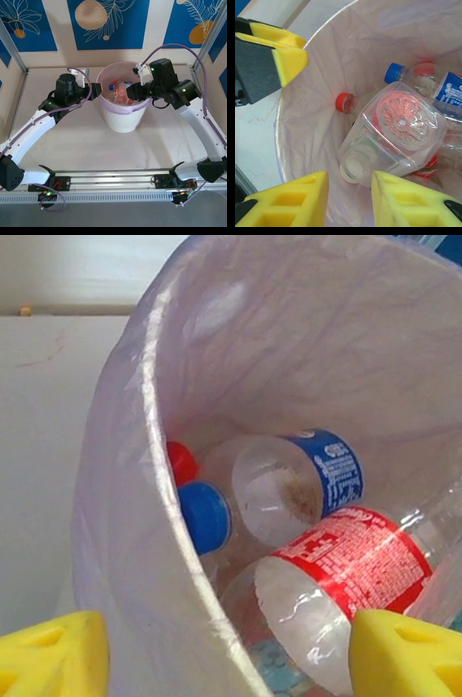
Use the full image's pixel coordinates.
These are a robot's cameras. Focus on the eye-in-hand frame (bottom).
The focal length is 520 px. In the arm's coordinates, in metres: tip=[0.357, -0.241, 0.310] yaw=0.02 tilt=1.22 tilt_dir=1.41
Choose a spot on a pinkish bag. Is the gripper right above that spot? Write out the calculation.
Pinkish bag: at (325, 328)
Going straight down, the gripper lands at: (229, 636)
Error right in the image ≈ 0.077 m
Error up in the image ≈ 0.189 m
Image right, in the arm's axes = (cos(yaw), sin(yaw)) = (cos(0.02), sin(0.02)) = (1.000, 0.020)
Image up, in the arm's axes = (-sin(yaw), cos(yaw)) = (-0.020, 1.000)
Move = error right * image right + error up * image up = 0.077 * (1.000, 0.020) + 0.189 * (-0.020, 1.000) = (0.073, 0.191) m
Goal = tip + move = (0.357, -0.241) + (0.073, 0.191) = (0.430, -0.050) m
Distance to move = sqrt(0.073^2 + 0.191^2) = 0.204 m
Lined up (within 0.02 m)? 0.204 >= 0.02, so no
